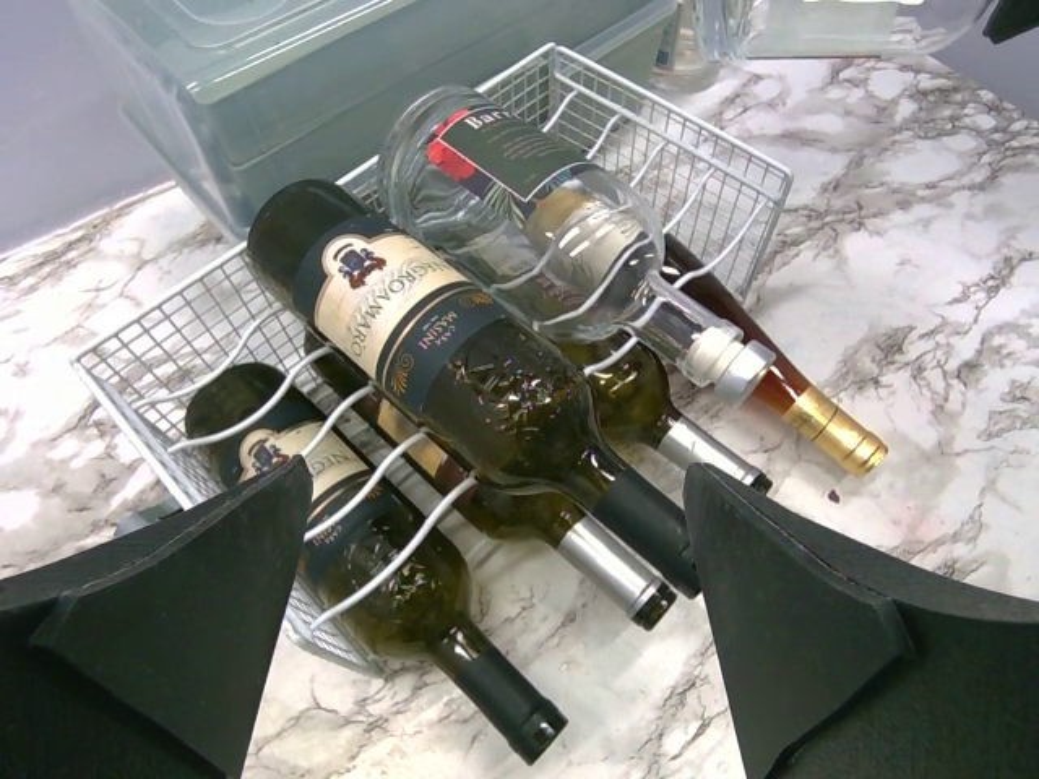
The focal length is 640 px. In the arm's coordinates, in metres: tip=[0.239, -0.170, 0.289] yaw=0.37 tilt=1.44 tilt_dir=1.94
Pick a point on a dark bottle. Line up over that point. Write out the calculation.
Dark bottle: at (546, 518)
Where the gripper would land: (531, 674)
Offset right in the picture ≈ 0.011 m
Offset up in the picture ≈ 0.076 m
Picture right, in the arm's axes = (cos(yaw), sin(yaw)) = (cos(0.37), sin(0.37)) = (0.932, 0.362)
Picture up, in the arm's axes = (-sin(yaw), cos(yaw)) = (-0.362, 0.932)
Move = offset right × picture right + offset up × picture up = 0.011 × (0.932, 0.362) + 0.076 × (-0.362, 0.932) = (-0.017, 0.075) m
Goal = tip + move = (0.239, -0.170) + (-0.017, 0.075) = (0.222, -0.095) m
Distance to move = √((-0.017)² + 0.075²) = 0.077 m
Already lined up (within 0.02 m)? 0.077 ≥ 0.02, so no
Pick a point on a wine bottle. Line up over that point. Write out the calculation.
Wine bottle: at (495, 393)
Where the gripper would land: (531, 674)
Offset right in the picture ≈ -0.010 m
Offset up in the picture ≈ 0.091 m
Picture right, in the arm's axes = (cos(yaw), sin(yaw)) = (cos(0.37), sin(0.37)) = (0.932, 0.362)
Picture up, in the arm's axes = (-sin(yaw), cos(yaw)) = (-0.362, 0.932)
Move = offset right × picture right + offset up × picture up = -0.010 × (0.932, 0.362) + 0.091 × (-0.362, 0.932) = (-0.042, 0.081) m
Goal = tip + move = (0.239, -0.170) + (-0.042, 0.081) = (0.197, -0.089) m
Distance to move = √((-0.042)² + 0.081²) = 0.091 m
Already lined up (within 0.02 m)? 0.091 ≥ 0.02, so no
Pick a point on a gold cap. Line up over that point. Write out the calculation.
Gold cap: at (817, 417)
Where the gripper would land: (531, 674)
Offset right in the picture ≈ 0.189 m
Offset up in the picture ≈ 0.145 m
Picture right, in the arm's axes = (cos(yaw), sin(yaw)) = (cos(0.37), sin(0.37)) = (0.932, 0.362)
Picture up, in the arm's axes = (-sin(yaw), cos(yaw)) = (-0.362, 0.932)
Move = offset right × picture right + offset up × picture up = 0.189 × (0.932, 0.362) + 0.145 × (-0.362, 0.932) = (0.124, 0.204) m
Goal = tip + move = (0.239, -0.170) + (0.124, 0.204) = (0.363, 0.034) m
Distance to move = √(0.124² + 0.204²) = 0.239 m
Already lined up (within 0.02 m)? 0.239 ≥ 0.02, so no
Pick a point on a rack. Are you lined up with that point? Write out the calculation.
Rack: at (564, 98)
Where the gripper would land: (531, 674)
Offset right in the picture ≈ 0.033 m
Offset up in the picture ≈ 0.383 m
Picture right, in the arm's axes = (cos(yaw), sin(yaw)) = (cos(0.37), sin(0.37)) = (0.932, 0.362)
Picture up, in the arm's axes = (-sin(yaw), cos(yaw)) = (-0.362, 0.932)
Move = offset right × picture right + offset up × picture up = 0.033 × (0.932, 0.362) + 0.383 × (-0.362, 0.932) = (-0.108, 0.369) m
Goal = tip + move = (0.239, -0.170) + (-0.108, 0.369) = (0.131, 0.199) m
Distance to move = √((-0.108)² + 0.369²) = 0.384 m
Lined up (within 0.02 m)? 0.384 ≥ 0.02, so no
